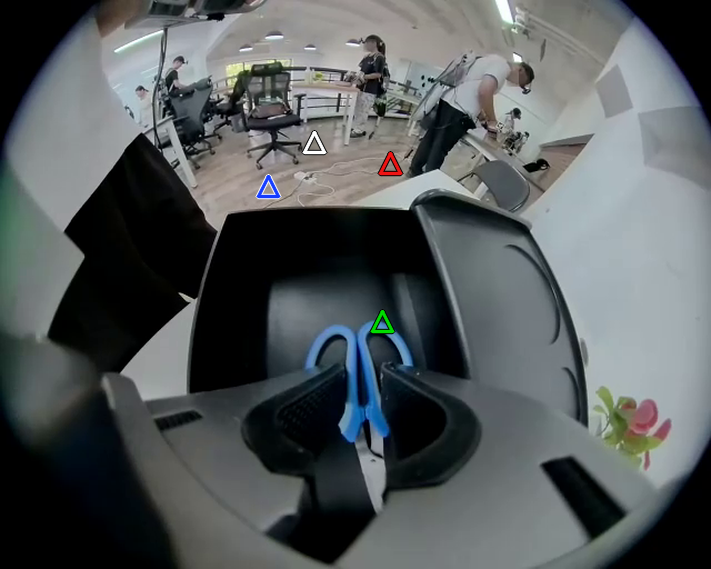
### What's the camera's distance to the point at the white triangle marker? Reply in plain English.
The z-distance from the camera to the point at the white triangle marker is 6.1 ft.

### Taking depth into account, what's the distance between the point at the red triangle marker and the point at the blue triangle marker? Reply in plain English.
In the real scene, the point at the red triangle marker and the point at the blue triangle marker are separated by 4.9 ft, point to point.

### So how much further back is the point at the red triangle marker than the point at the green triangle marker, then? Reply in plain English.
The distance from the camera to the point at the red triangle marker exceeds that to the point at the green triangle marker by 5.8 ft.

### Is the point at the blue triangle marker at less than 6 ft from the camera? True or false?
True.

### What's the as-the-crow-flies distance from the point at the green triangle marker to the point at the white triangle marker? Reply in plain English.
The point at the green triangle marker and the point at the white triangle marker sit about 8.8 ft from each other.

